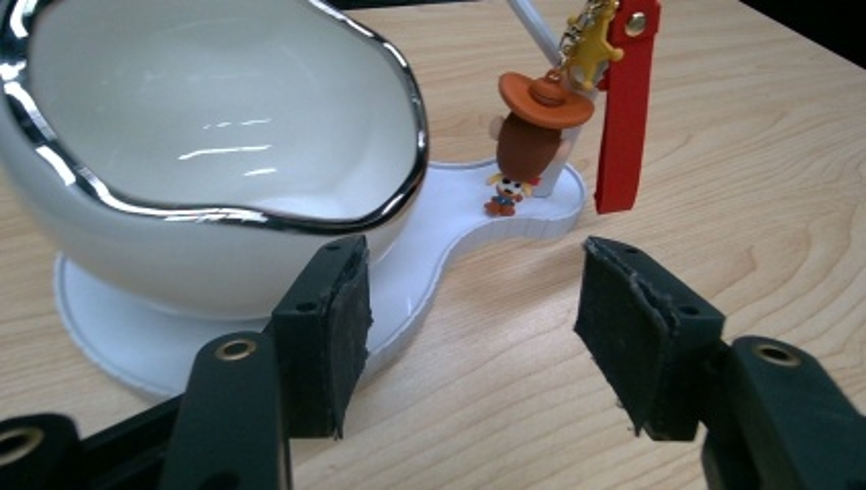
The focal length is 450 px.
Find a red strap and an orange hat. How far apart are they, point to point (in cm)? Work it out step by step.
Red strap: pixel (626, 78), depth ≈ 17.7 cm
Orange hat: pixel (548, 107), depth ≈ 18.1 cm
Gap across the image ≈ 3.2 cm
Depth gap = 18.1 - 17.7 = 0.4 cm
Total distance = sqrt(gap across the image^2 + depth gap^2) = sqrt(3.2^2 + 0.4^2) = 3.2 cm
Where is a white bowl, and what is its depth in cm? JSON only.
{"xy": [215, 125], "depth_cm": 19.7}
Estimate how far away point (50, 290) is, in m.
0.191
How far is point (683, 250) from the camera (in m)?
0.252
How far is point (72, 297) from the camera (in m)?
0.176
